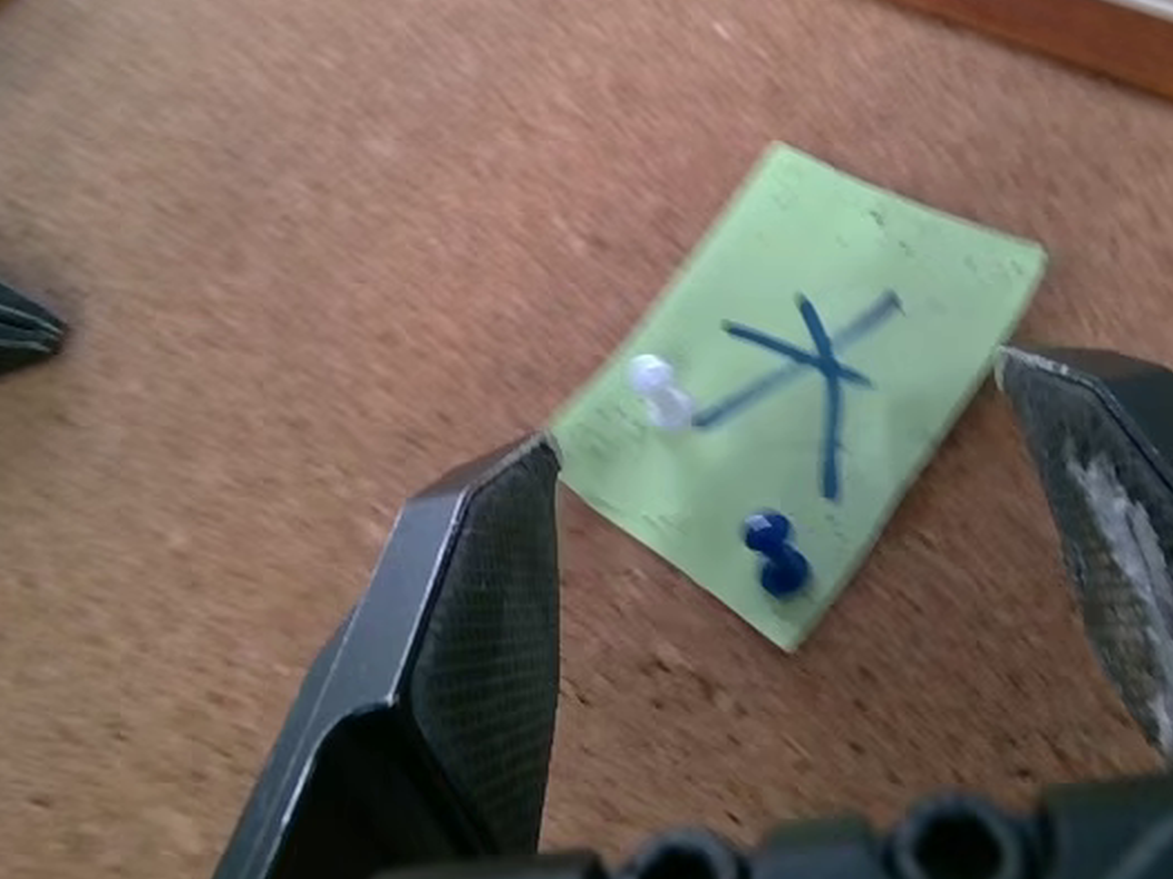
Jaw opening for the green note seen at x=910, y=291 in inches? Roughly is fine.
2
